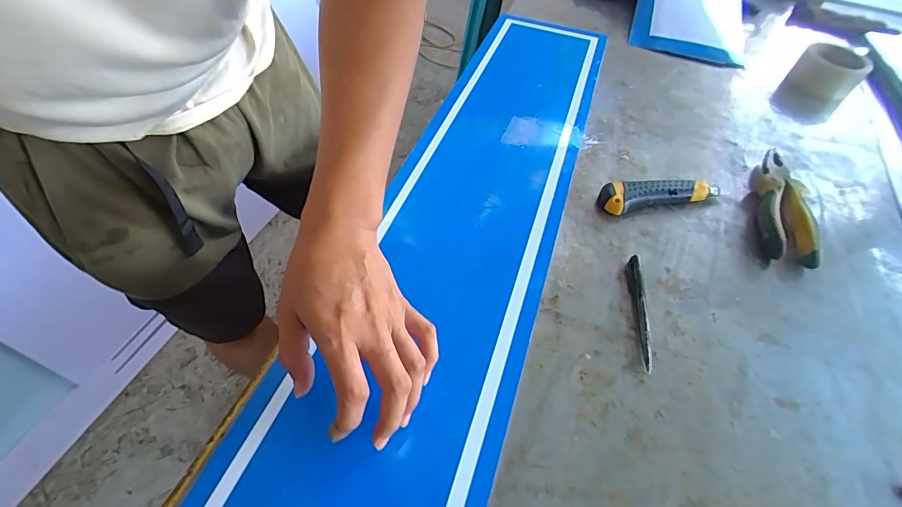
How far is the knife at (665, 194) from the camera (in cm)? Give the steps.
Opposite edges: (596, 200), (719, 189)
Real size across the line of sight: about 15.0 cm
Size in pixels = sqrt((719 - 596)^2 + (200 - 189)^2) = 123 px
Focal length: about 420 px
Distance = focal length * real size / size in pixels = 420 * 15.0 / 123 = 51.2 cm
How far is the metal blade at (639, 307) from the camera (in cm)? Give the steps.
Opposite edges: (630, 257), (651, 371)
Real size across the line of sight: about 11.4 cm
Size in pixels = sqrt((651 - 630)^2 + (371 - 257)^2) = 116 px
Distance = focal length * real size / size in pixels = 420 * 11.4 / 116 = 41.3 cm
